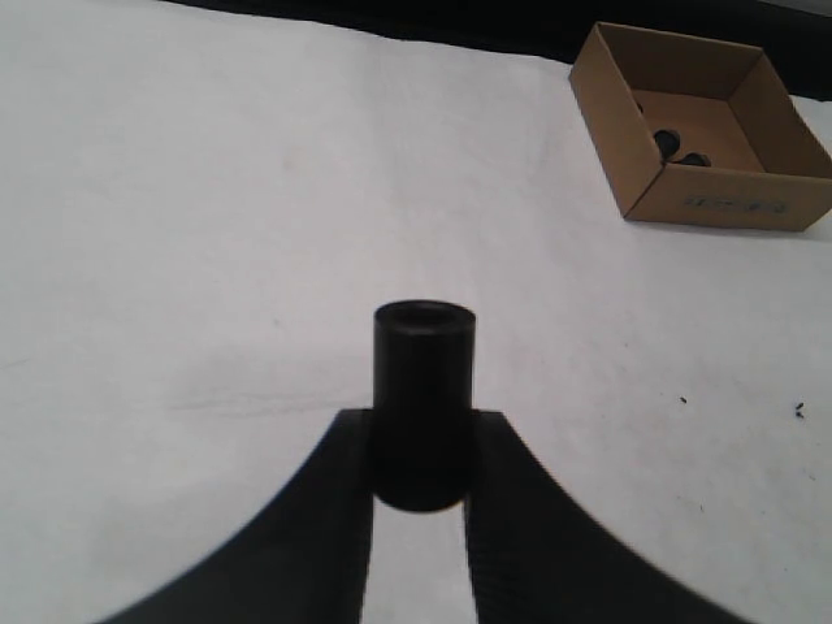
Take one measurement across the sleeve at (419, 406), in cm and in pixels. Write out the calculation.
Actual size: about 1.7 cm
Opposite edges: (373, 406), (471, 406)
Size in pixels = 471 - 373 = 98 px
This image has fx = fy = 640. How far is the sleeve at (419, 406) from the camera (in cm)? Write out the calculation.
Depth = focal length * actual size / size in pixels = 640 * 1.7 / 98 = 11.1 cm
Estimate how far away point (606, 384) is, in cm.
34.4
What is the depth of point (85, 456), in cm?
25.9
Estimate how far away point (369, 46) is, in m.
0.461
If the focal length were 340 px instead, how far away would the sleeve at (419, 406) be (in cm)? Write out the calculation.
Depth = focal length * actual size / size in pixels = 340 * 1.7 / 98 = 5.9 cm
